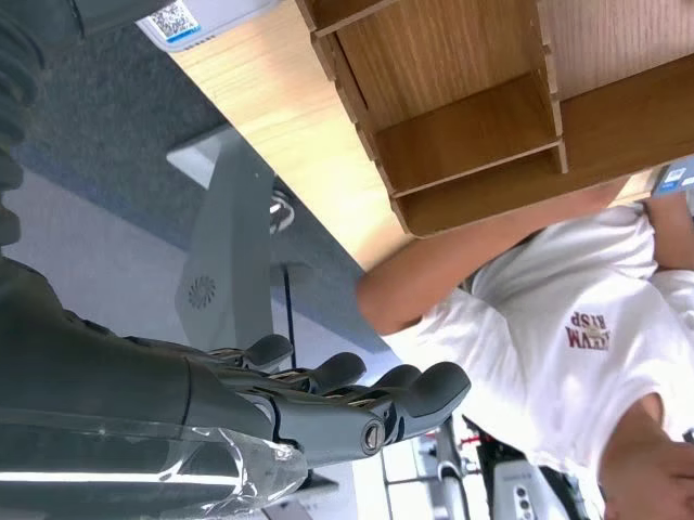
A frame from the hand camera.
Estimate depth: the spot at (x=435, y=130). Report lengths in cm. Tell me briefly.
Depth: 31.4cm.
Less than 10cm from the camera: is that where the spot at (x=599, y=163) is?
Nope.
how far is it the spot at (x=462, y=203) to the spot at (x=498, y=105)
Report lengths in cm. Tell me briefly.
About 6.7cm, straight-line.
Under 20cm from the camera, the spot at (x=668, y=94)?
Nope.
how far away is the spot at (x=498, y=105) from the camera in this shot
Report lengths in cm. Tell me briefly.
Estimated at 30.7cm.
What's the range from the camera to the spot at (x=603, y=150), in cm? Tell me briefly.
It's about 29.1cm away.
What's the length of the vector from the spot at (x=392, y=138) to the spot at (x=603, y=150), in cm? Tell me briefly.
About 13.1cm.
